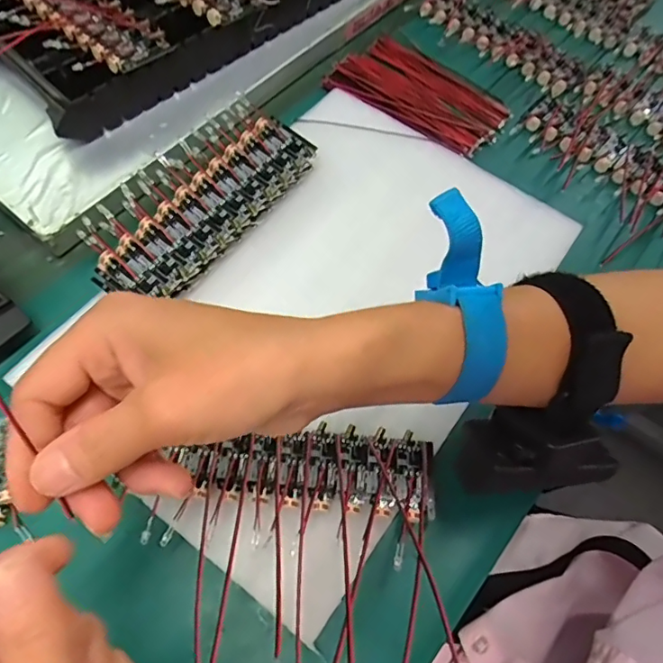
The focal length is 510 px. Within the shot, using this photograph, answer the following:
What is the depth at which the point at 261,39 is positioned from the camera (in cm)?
41.1

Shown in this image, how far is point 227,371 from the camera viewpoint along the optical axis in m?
0.155

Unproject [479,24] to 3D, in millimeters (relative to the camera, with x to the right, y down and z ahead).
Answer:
(135, -280, 470)

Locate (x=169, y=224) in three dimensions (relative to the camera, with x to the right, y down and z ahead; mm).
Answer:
(-100, -66, 320)

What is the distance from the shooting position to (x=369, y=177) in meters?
0.371

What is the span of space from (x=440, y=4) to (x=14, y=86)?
1.238ft

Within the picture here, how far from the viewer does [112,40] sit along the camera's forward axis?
354 mm

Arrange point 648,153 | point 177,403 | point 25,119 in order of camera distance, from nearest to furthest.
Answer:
point 177,403 → point 25,119 → point 648,153

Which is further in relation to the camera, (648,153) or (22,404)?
(648,153)

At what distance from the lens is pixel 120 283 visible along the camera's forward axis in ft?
0.983

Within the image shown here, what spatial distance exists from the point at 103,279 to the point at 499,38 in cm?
40.5

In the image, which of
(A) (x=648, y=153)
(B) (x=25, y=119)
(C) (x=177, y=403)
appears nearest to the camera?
(C) (x=177, y=403)

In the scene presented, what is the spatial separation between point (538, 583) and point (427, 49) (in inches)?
17.64

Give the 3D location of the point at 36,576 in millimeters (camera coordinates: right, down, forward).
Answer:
(-90, 75, 158)

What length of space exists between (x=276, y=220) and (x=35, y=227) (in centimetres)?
15.1

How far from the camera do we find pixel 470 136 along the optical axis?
402 mm

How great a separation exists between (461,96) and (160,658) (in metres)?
0.442

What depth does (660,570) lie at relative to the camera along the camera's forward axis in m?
0.264

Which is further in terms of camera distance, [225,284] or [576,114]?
[576,114]

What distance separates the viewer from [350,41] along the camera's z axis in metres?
0.455

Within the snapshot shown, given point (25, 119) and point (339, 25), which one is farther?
point (339, 25)

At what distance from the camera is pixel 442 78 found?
0.434 m

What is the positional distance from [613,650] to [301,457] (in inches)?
6.44
